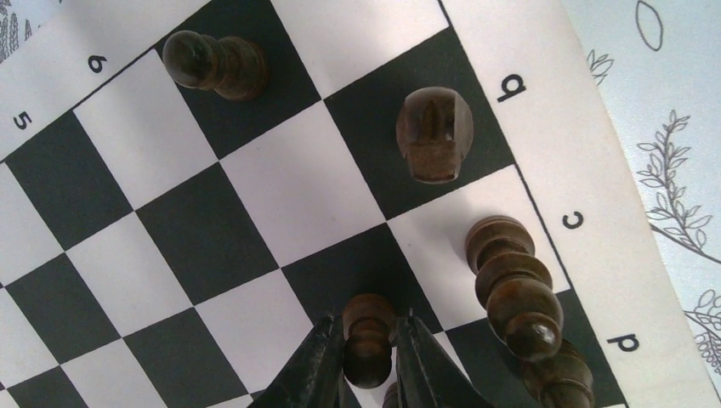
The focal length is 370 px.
depth at the point at column 43, row 78 ... 114 mm
the dark pawn located at column 367, row 348 camera depth ... 86 mm
sensor-to-board located at column 264, row 182 distance ... 107 mm
depth gap the point at column 667, row 274 vs the point at column 519, row 286 ... 26 mm
farther item, the point at column 357, row 87 vs the point at column 267, row 375 ... the point at column 267, row 375
